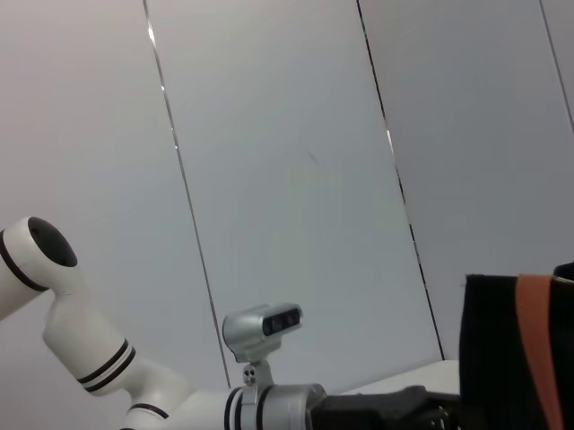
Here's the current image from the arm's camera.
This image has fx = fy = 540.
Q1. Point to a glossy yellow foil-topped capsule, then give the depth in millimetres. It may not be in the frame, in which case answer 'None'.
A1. None

